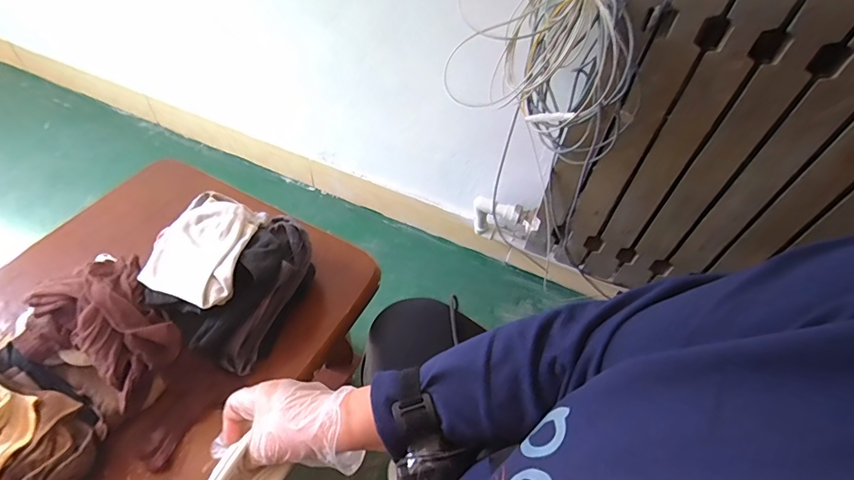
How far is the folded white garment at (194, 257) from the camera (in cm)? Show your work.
Endpoints: (225, 195), (178, 298)
Actual size ≈ 13.9 cm
Size in pixels = sqrt((225 - 178)^2 + (298 - 195)^2) = 113 px
Focal length ≈ 440 px
Depth = focal length * actual size / size in pixels = 440 * 13.9 / 113 = 54.1 cm
